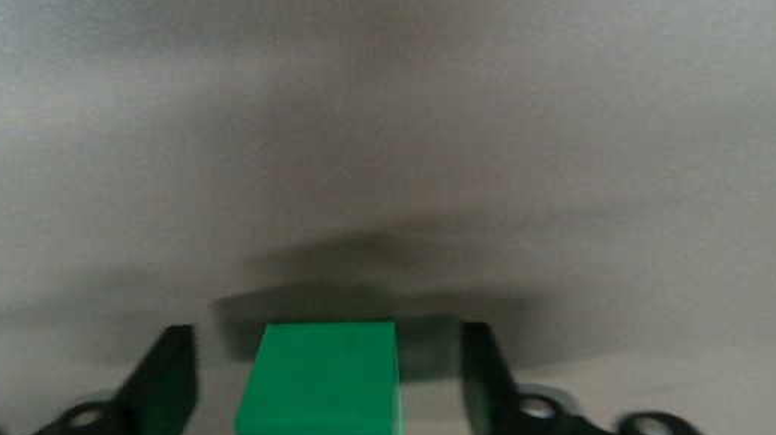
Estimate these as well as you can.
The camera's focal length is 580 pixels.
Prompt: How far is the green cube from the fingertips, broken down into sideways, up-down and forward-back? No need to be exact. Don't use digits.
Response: Left by zero centimetres, down by zero centimetres and back by three centimetres.

